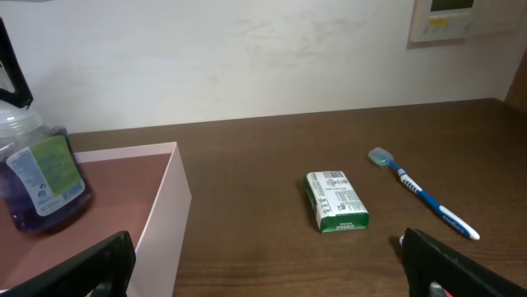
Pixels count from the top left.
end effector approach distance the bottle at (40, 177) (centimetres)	15.8
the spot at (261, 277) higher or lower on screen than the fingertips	lower
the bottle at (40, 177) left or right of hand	left
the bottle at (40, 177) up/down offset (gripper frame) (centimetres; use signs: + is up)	-6.8
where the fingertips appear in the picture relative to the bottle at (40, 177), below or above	below
